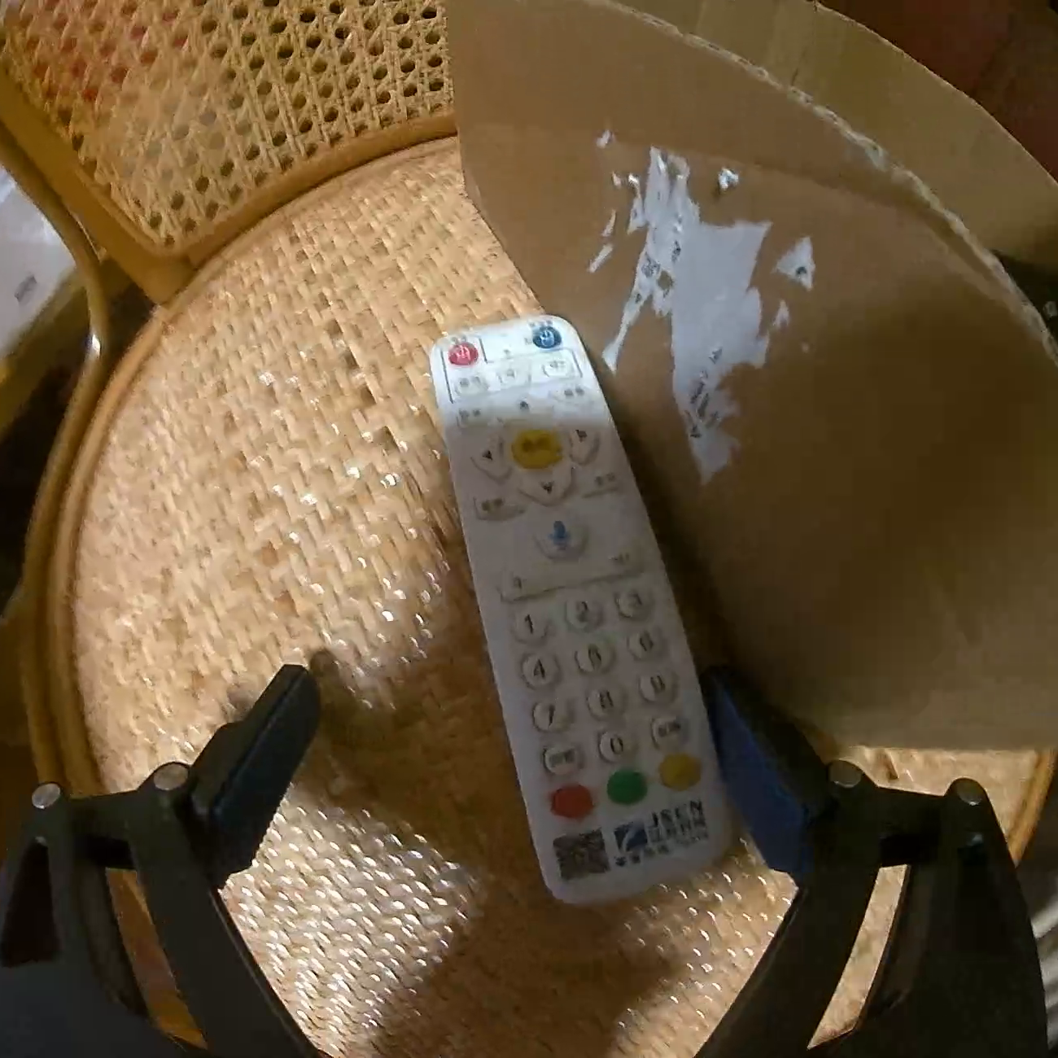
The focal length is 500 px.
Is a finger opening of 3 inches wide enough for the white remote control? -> yep
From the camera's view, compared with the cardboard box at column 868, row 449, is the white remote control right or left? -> left
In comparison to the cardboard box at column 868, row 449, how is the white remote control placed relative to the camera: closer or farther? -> farther
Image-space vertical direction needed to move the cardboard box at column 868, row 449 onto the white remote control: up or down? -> down
